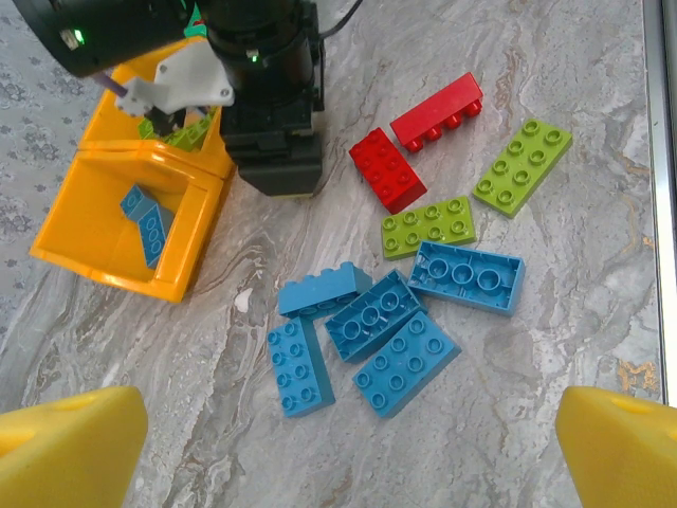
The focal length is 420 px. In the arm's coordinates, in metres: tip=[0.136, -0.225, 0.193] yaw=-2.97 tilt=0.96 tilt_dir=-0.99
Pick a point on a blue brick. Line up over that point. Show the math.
Blue brick: at (146, 218)
Where the gripper would land: (505, 422)
Error right in the picture ~ -0.318 m
Error up in the picture ~ 0.196 m
Picture right, in the arm's axes = (cos(yaw), sin(yaw)) = (cos(-2.97), sin(-2.97)) = (-0.985, -0.171)
Picture up, in the arm's axes = (-sin(yaw), cos(yaw)) = (0.171, -0.985)
Move = error right * picture right + error up * picture up = -0.318 * (-0.985, -0.171) + 0.196 * (0.171, -0.985) = (0.347, -0.139) m
New position = tip + move = (0.136, -0.225) + (0.347, -0.139) = (0.483, -0.364) m
Distance to move = sqrt(0.347**2 + (-0.139)**2) = 0.374 m
Lined up already (within 0.02 m)? 0.374 >= 0.02, so no
